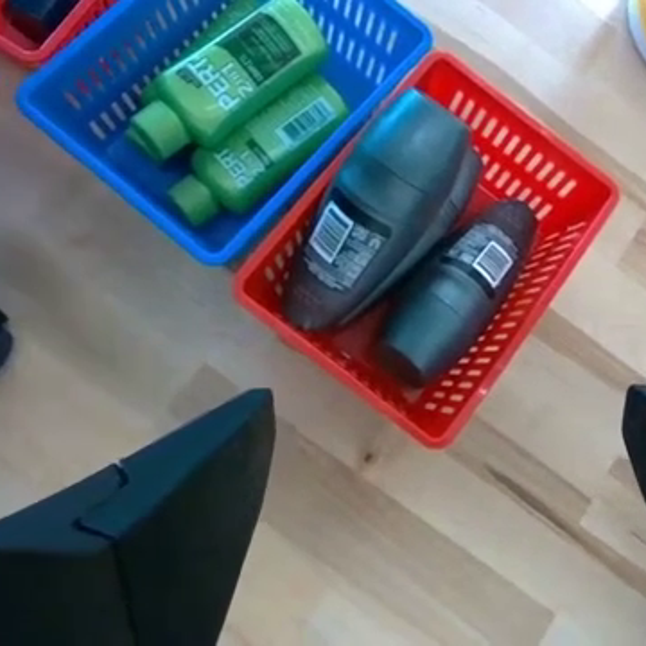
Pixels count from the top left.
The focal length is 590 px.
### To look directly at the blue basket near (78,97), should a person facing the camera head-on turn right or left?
Right.

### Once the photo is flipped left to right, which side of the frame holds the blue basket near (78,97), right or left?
Right.

